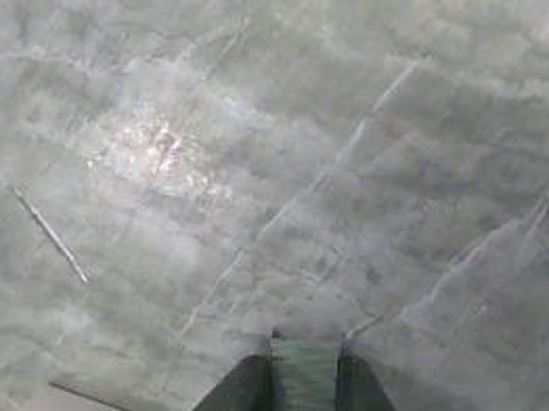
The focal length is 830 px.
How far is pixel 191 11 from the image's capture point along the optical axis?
140mm

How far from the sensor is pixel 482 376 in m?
0.14

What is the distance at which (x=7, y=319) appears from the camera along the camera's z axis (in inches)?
6.16

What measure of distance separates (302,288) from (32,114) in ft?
0.18

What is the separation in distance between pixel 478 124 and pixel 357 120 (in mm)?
20

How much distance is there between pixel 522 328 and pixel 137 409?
0.241 ft

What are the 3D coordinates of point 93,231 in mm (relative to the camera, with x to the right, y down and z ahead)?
(-32, 5, 150)

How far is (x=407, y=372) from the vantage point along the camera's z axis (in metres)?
0.15

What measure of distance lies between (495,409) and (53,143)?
0.302ft

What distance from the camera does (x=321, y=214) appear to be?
0.14 metres

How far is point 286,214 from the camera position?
0.474ft

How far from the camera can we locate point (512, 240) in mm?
139

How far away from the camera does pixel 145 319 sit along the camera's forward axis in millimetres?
152

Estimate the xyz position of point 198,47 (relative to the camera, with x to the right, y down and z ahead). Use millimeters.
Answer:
(-12, -26, 141)

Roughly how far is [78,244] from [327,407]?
0.178 feet

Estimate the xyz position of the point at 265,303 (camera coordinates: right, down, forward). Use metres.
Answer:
(-0.002, 0.018, 0.148)

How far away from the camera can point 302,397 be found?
15.1 centimetres

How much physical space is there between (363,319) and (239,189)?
0.104 ft
